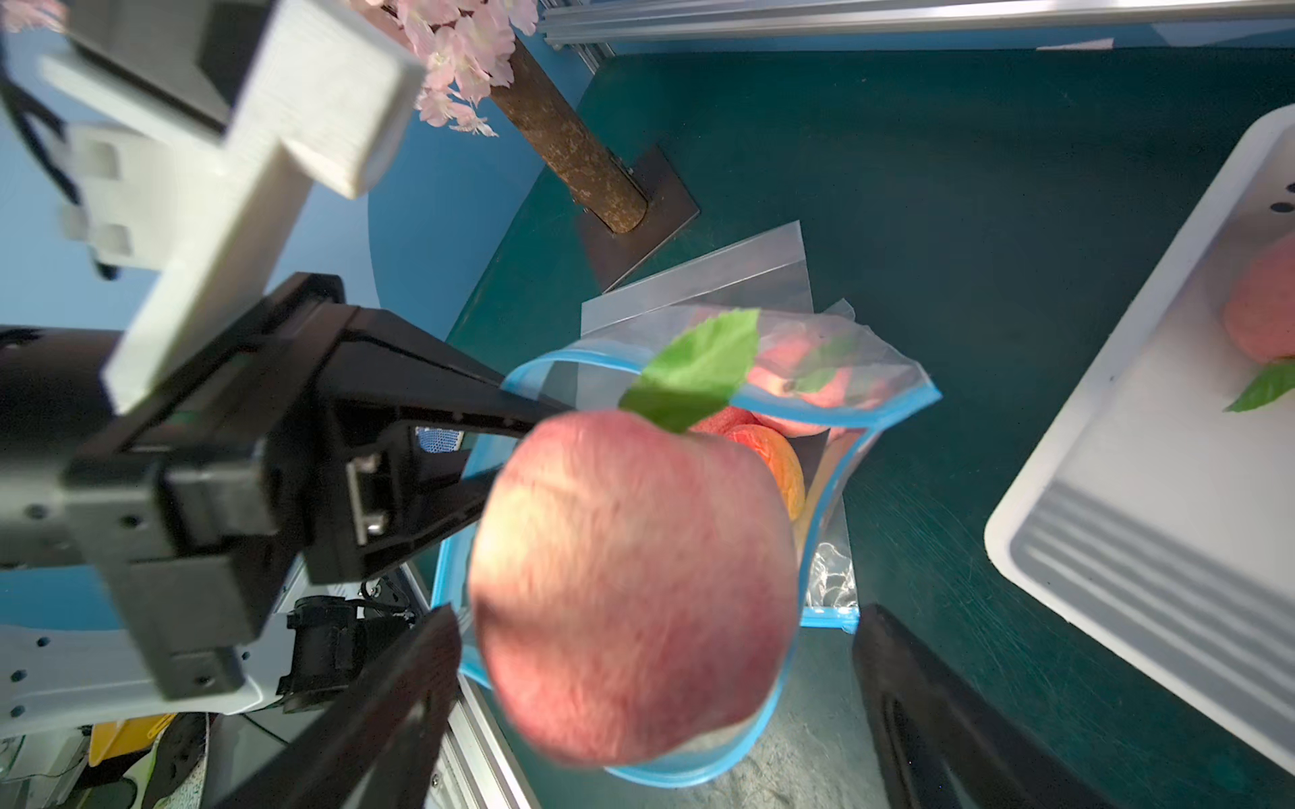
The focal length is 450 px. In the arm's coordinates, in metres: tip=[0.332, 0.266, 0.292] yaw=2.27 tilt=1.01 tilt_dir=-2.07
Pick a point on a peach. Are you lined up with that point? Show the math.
Peach: at (604, 650)
Spot straight below the gripper: (650, 638)
Gap right in the image ≈ -0.003 m
Gap up in the image ≈ -0.002 m
Image right, in the arm's axes = (cos(yaw), sin(yaw)) = (cos(2.27), sin(2.27)) = (-0.644, 0.765)
Image up, in the arm's axes = (-sin(yaw), cos(yaw)) = (-0.765, -0.644)
Move = gap right × image right + gap up × image up = -0.003 × (-0.644, 0.765) + (-0.002) × (-0.765, -0.644) = (0.003, -0.001) m
New position = tip + move = (0.332, 0.266) + (0.003, -0.001) = (0.335, 0.265) m
Length of the move = √(0.003² + (-0.001)²) = 0.003 m
Lined up (within 0.02 m)? 0.003 < 0.02, so yes
